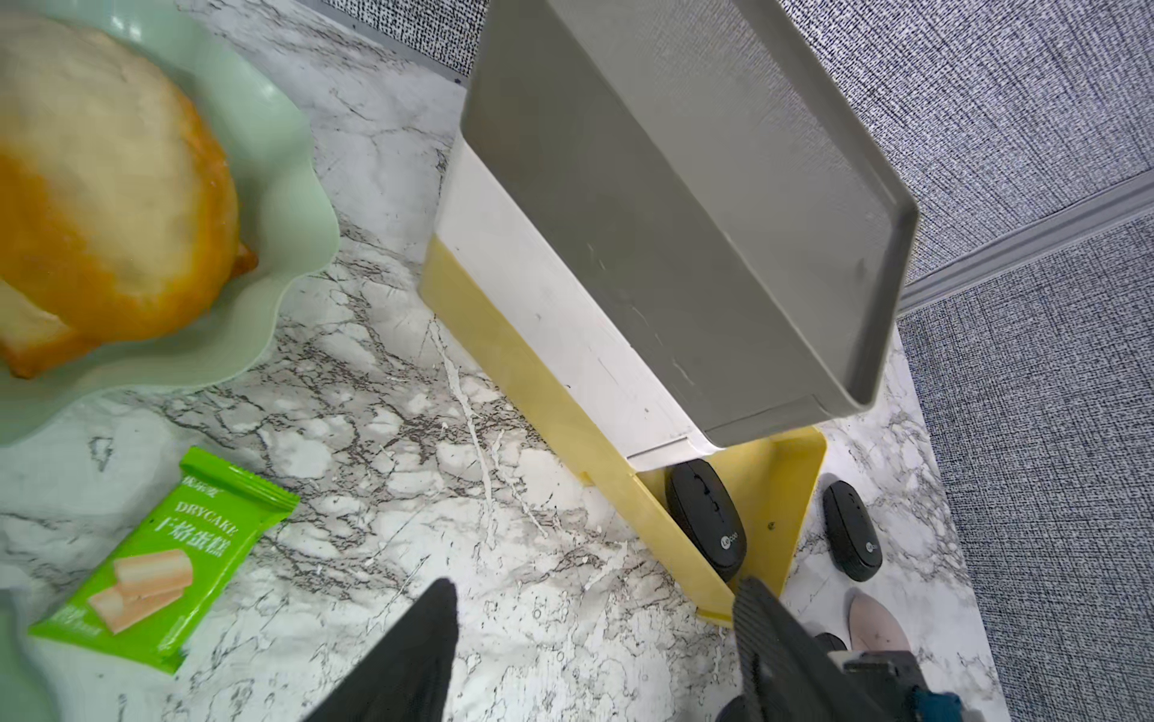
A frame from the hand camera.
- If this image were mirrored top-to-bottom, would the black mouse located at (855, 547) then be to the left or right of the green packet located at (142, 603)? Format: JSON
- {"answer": "right"}
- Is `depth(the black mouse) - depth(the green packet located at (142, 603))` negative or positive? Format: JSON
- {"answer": "positive"}
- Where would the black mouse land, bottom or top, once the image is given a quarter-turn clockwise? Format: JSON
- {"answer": "bottom"}
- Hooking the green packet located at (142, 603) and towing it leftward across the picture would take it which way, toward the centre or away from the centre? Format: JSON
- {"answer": "away from the centre"}
